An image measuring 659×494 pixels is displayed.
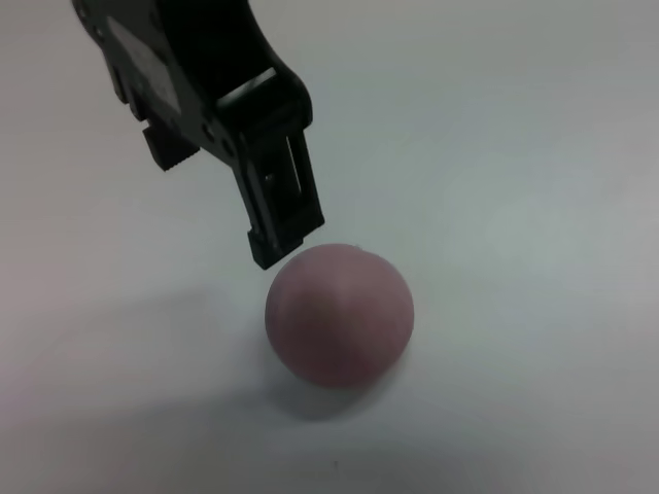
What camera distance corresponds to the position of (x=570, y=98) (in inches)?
13.03

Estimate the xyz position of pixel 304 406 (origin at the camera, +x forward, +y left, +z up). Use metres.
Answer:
(0.309, 0.012, -0.074)

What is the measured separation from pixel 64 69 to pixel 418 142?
8.16 inches

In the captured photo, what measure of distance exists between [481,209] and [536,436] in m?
0.11

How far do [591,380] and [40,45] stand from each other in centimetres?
35.1

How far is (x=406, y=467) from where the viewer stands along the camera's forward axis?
0.30 meters

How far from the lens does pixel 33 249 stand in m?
0.34

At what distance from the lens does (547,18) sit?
34.2 centimetres

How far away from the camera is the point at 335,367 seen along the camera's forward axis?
285 mm

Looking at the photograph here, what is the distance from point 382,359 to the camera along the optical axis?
0.29 metres

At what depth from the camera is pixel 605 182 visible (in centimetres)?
32.0

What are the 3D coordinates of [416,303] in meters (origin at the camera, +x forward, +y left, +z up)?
(0.316, -0.044, -0.024)

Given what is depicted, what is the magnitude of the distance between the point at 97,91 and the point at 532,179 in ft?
0.80

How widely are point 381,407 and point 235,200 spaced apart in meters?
0.13

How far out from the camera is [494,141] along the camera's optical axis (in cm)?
32.9

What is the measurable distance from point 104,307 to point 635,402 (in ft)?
0.87

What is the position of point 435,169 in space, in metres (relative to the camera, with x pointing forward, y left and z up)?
(0.329, -0.056, 0.044)

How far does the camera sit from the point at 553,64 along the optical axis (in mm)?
336
